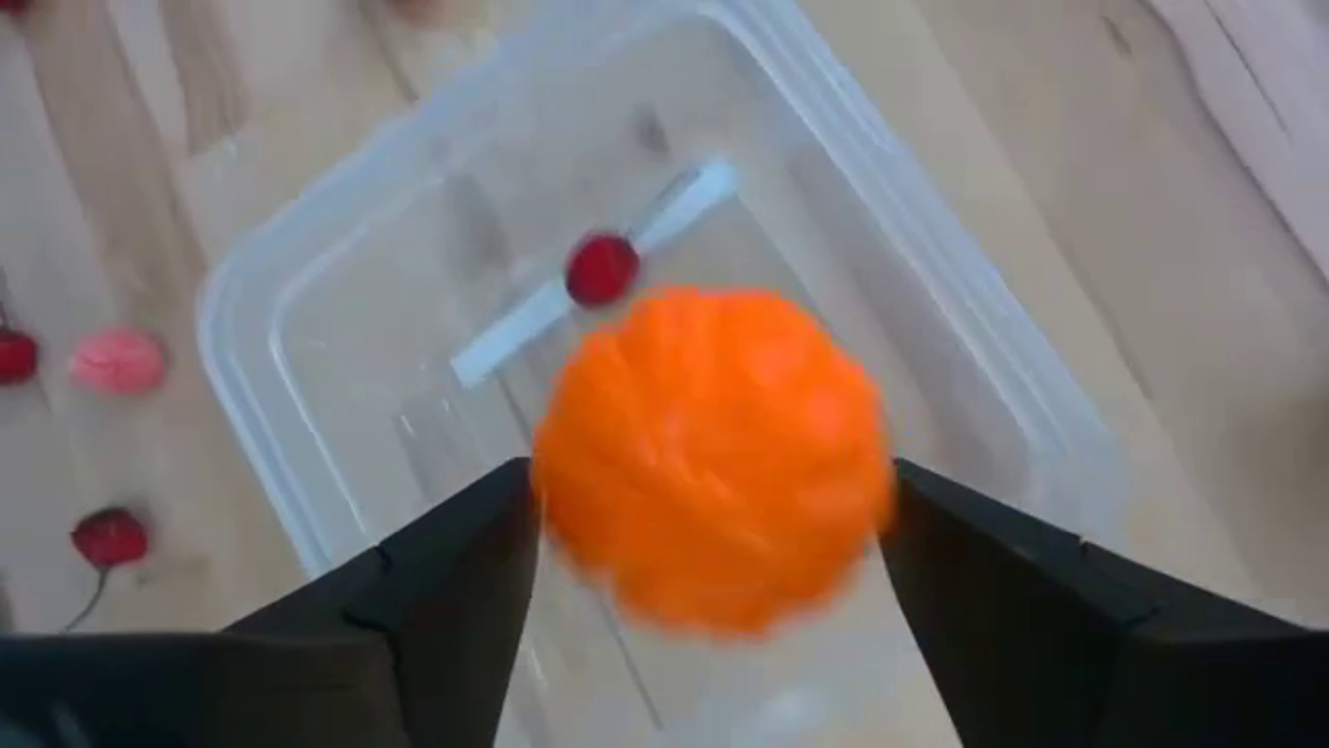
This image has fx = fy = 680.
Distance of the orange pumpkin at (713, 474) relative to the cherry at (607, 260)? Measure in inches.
4.9 in
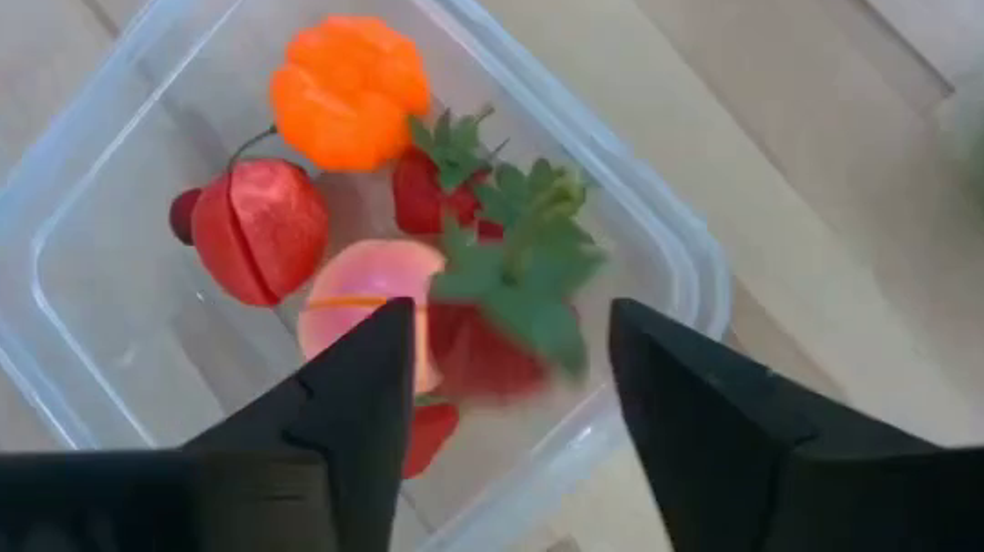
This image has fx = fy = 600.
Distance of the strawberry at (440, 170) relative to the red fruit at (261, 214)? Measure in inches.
2.3 in
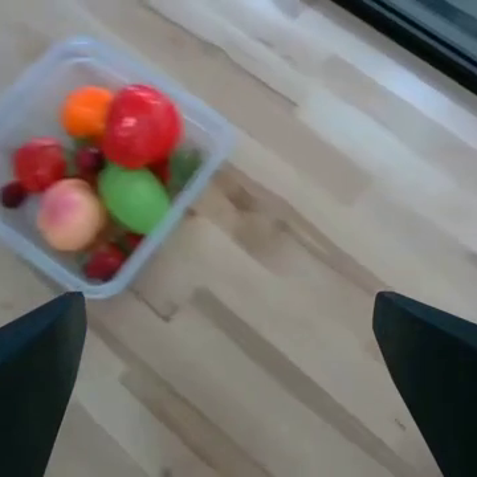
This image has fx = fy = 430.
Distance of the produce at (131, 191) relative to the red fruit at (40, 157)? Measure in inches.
3.3 in
